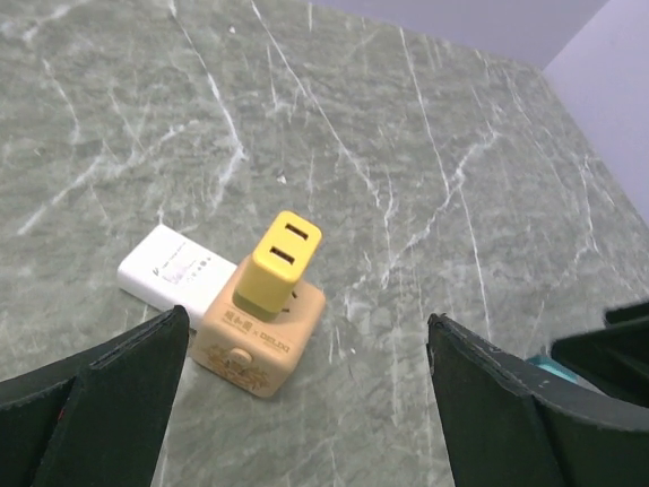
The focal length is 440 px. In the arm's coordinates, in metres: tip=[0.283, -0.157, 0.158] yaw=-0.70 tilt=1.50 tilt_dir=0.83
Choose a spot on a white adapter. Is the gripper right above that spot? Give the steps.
White adapter: at (169, 271)
Going straight down, the gripper lands at: (206, 428)
Error right in the picture: about -0.042 m
Error up in the picture: about 0.082 m
Picture right, in the arm's axes = (cos(yaw), sin(yaw)) = (cos(-0.70), sin(-0.70)) = (0.765, -0.644)
Picture up, in the arm's axes = (-sin(yaw), cos(yaw)) = (0.644, 0.765)
Move = error right * picture right + error up * picture up = -0.042 * (0.765, -0.644) + 0.082 * (0.644, 0.765) = (0.021, 0.090) m
Goal = tip + move = (0.283, -0.157) + (0.021, 0.090) = (0.304, -0.067) m
Distance to move = sqrt(0.021^2 + 0.090^2) = 0.092 m
Lined up (within 0.02 m)? 0.092 >= 0.02, so no
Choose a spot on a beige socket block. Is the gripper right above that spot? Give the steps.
Beige socket block: at (251, 351)
Going straight down, the gripper lands at: (206, 428)
Error right in the picture: about 0.007 m
Error up in the picture: about 0.028 m
Picture right, in the arm's axes = (cos(yaw), sin(yaw)) = (cos(-0.70), sin(-0.70)) = (0.765, -0.644)
Picture up, in the arm's axes = (-sin(yaw), cos(yaw)) = (0.644, 0.765)
Move = error right * picture right + error up * picture up = 0.007 * (0.765, -0.644) + 0.028 * (0.644, 0.765) = (0.023, 0.017) m
Goal = tip + move = (0.283, -0.157) + (0.023, 0.017) = (0.306, -0.140) m
Distance to move = sqrt(0.023^2 + 0.017^2) = 0.029 m
Lined up (within 0.02 m)? 0.029 >= 0.02, so no
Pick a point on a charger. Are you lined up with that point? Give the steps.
Charger: at (256, 328)
Going straight down, the gripper lands at: (206, 428)
Error right in the picture: about 0.007 m
Error up in the picture: about 0.040 m
Picture right, in the arm's axes = (cos(yaw), sin(yaw)) = (cos(-0.70), sin(-0.70)) = (0.765, -0.644)
Picture up, in the arm's axes = (-sin(yaw), cos(yaw)) = (0.644, 0.765)
Move = error right * picture right + error up * picture up = 0.007 * (0.765, -0.644) + 0.040 * (0.644, 0.765) = (0.031, 0.026) m
Goal = tip + move = (0.283, -0.157) + (0.031, 0.026) = (0.314, -0.131) m
Distance to move = sqrt(0.031^2 + 0.026^2) = 0.040 m
Lined up (within 0.02 m)? 0.040 >= 0.02, so no
